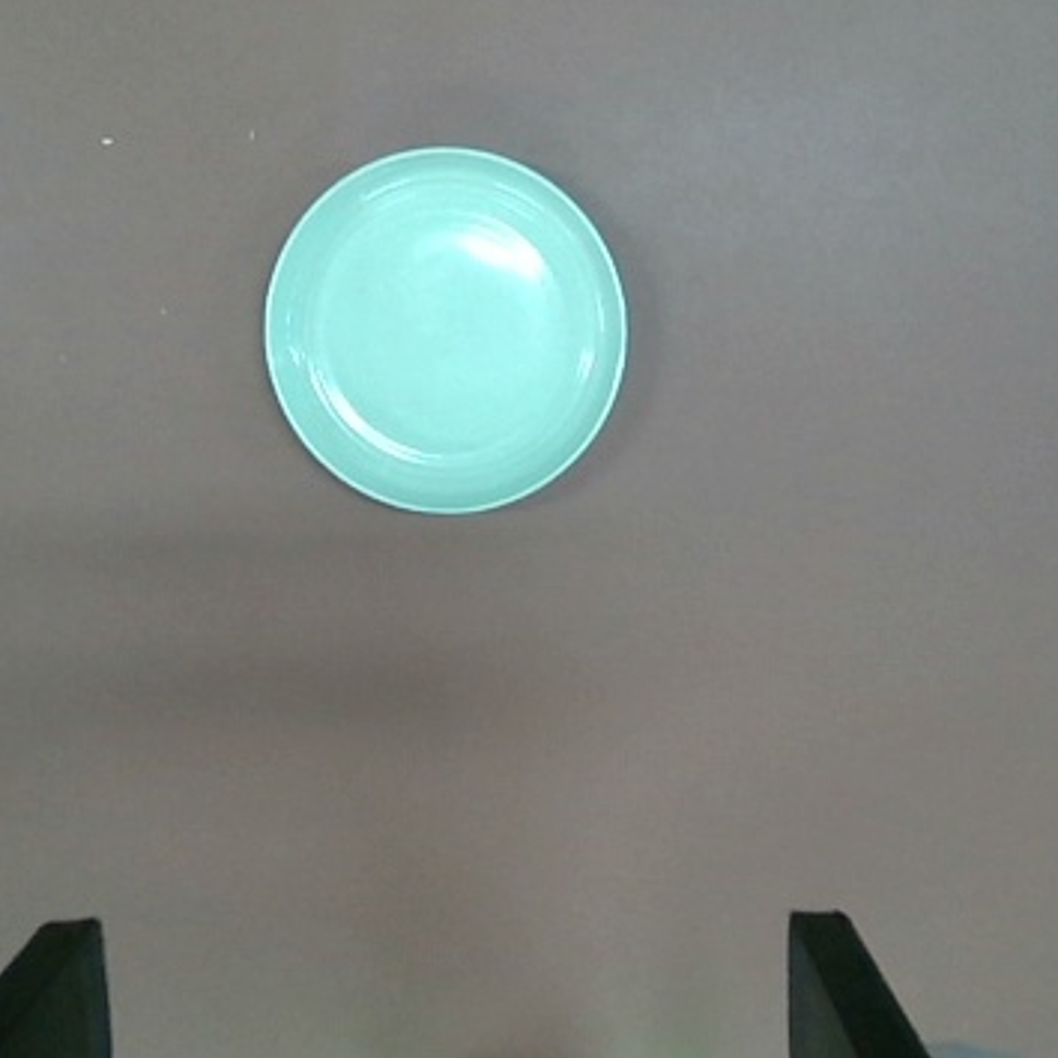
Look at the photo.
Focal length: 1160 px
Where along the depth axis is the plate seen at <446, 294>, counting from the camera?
about 65.0 centimetres

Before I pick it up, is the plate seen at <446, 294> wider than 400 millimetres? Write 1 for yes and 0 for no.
0

